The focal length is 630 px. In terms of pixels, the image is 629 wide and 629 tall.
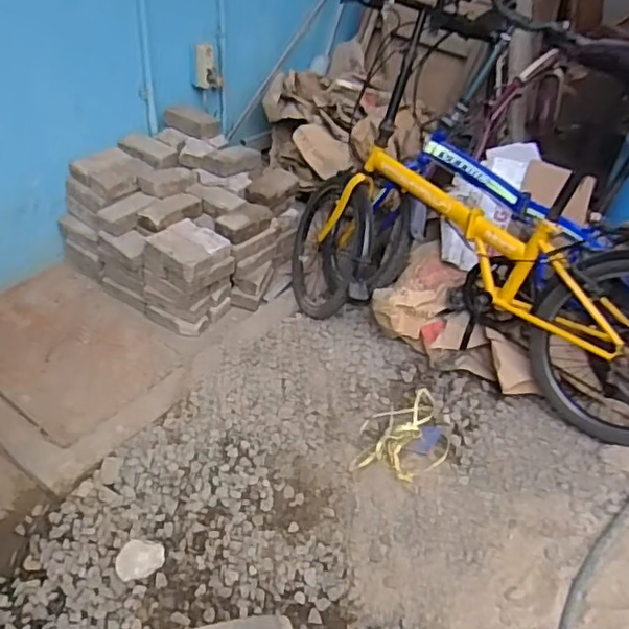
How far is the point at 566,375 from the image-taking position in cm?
184.0

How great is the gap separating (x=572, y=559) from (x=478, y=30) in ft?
4.954

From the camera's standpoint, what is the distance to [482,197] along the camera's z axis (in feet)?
7.125

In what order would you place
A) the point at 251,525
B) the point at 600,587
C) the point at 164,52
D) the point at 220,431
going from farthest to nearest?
the point at 164,52 → the point at 220,431 → the point at 251,525 → the point at 600,587

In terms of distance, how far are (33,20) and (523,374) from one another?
1913 millimetres

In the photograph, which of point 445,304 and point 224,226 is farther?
point 224,226

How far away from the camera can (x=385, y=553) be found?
1514 mm

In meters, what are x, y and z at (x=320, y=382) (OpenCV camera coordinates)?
(0.012, 0.220, 1.972)

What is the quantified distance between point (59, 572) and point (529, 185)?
1927 mm

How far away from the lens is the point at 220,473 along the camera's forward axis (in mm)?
1699

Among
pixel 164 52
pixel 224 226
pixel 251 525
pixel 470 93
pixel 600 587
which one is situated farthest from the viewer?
pixel 164 52

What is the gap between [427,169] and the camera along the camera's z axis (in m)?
2.288

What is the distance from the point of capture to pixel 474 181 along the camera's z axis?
2.108m

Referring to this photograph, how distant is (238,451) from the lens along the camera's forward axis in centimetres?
175.1

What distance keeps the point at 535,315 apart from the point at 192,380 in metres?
1.044

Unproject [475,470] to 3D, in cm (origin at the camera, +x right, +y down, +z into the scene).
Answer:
(42.4, 42.1, 170.1)

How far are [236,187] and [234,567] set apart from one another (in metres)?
1.413

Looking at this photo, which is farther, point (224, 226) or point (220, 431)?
point (224, 226)

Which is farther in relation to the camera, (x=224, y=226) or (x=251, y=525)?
(x=224, y=226)

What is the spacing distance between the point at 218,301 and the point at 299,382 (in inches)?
19.45

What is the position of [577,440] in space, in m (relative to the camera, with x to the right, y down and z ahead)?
(0.704, 0.348, 1.759)

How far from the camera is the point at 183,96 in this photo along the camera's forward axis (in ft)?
8.519

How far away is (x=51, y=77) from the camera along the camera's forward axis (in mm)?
2177
